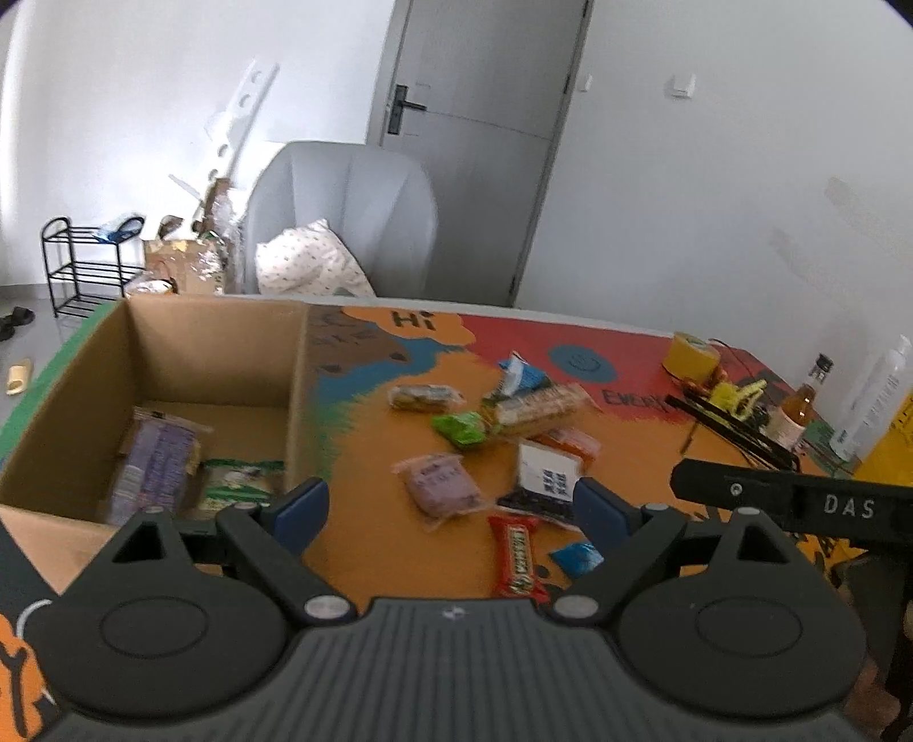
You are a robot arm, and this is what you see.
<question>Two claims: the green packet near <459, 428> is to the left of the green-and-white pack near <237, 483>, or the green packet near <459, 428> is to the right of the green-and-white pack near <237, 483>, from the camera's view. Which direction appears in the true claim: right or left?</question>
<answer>Right.</answer>
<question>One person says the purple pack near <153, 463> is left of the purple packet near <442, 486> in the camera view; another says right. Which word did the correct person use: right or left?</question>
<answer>Left.</answer>
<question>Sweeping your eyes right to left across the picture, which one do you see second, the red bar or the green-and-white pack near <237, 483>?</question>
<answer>The green-and-white pack.</answer>
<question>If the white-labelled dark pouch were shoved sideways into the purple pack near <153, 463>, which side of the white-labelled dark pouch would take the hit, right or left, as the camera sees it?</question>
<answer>Left.</answer>
